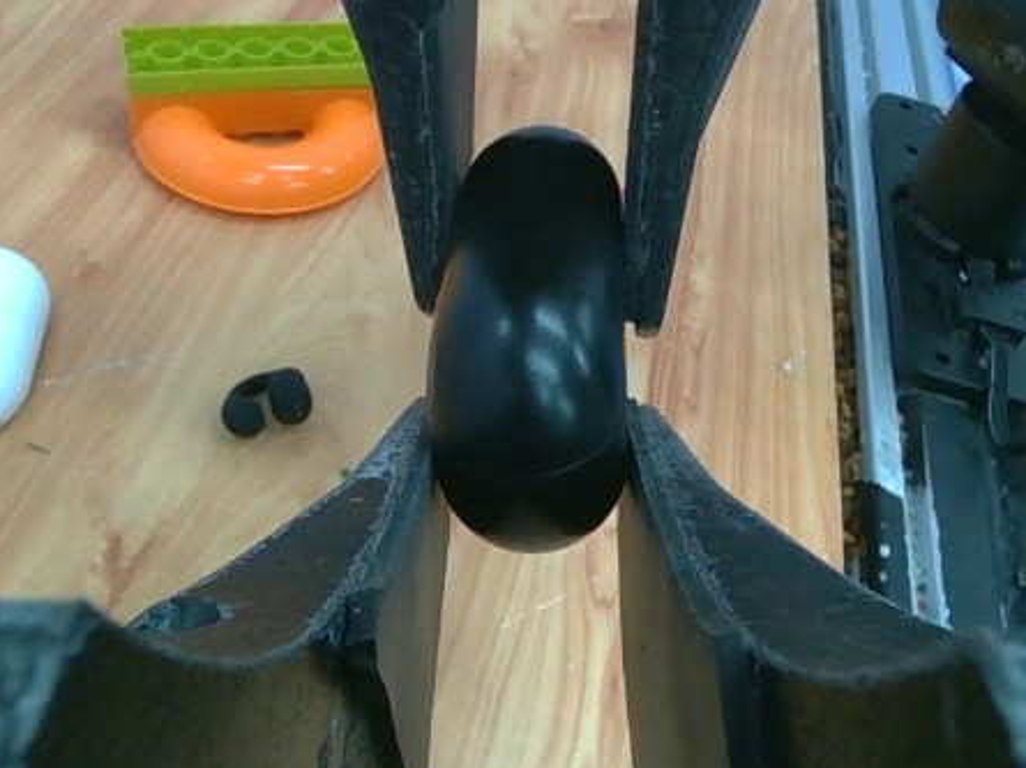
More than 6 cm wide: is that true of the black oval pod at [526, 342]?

No.

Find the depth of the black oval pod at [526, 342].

Depth: 11.9 cm.

